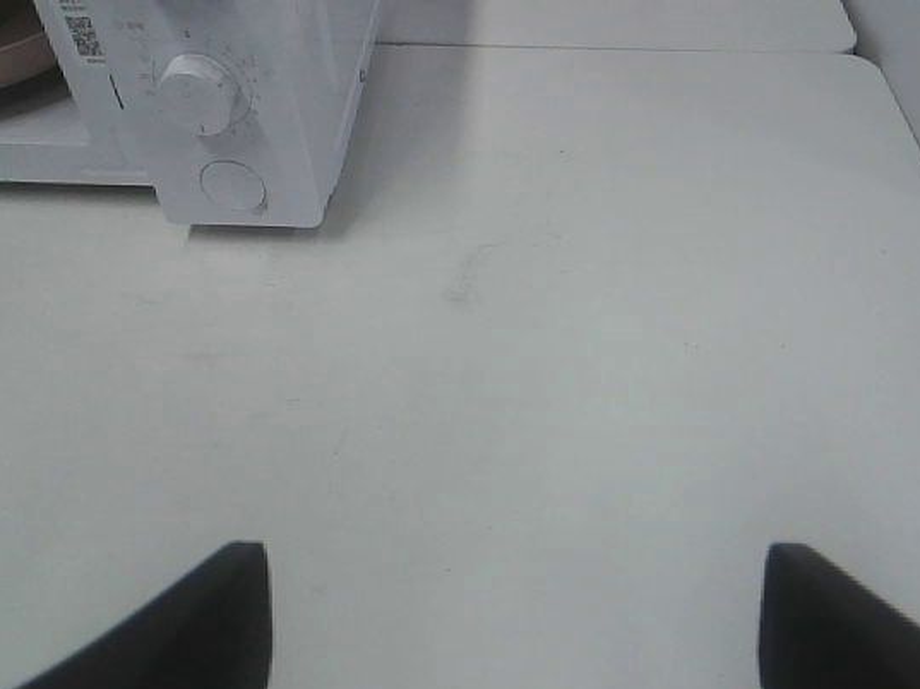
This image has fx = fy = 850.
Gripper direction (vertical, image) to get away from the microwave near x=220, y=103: down.
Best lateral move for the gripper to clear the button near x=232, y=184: right.
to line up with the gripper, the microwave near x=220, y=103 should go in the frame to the right.
